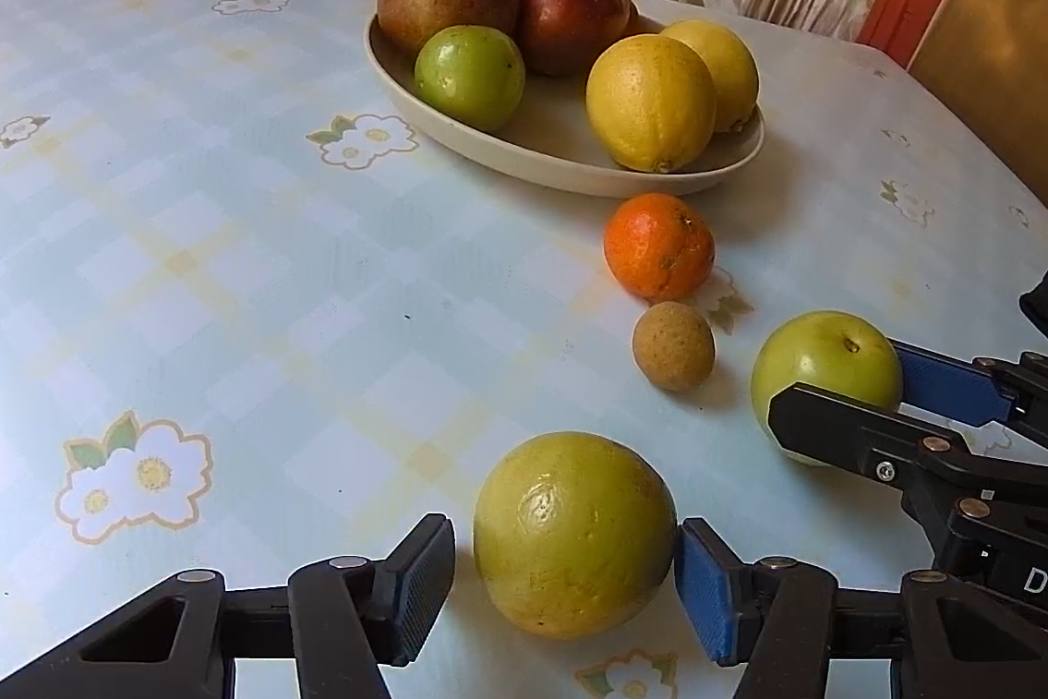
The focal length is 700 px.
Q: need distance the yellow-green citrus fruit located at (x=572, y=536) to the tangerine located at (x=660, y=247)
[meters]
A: 0.128 meters or so.
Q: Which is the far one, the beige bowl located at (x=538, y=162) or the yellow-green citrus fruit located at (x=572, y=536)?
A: The beige bowl lies farther out.
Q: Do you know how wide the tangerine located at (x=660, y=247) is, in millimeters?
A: I'd say 40 millimeters.
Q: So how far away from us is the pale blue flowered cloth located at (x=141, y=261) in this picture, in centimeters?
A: The pale blue flowered cloth located at (x=141, y=261) sits about 19.9 centimeters away.
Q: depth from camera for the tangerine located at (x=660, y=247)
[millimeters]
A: Approximately 229 millimeters.
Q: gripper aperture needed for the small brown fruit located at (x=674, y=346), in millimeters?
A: Somewhere near 27 millimeters.
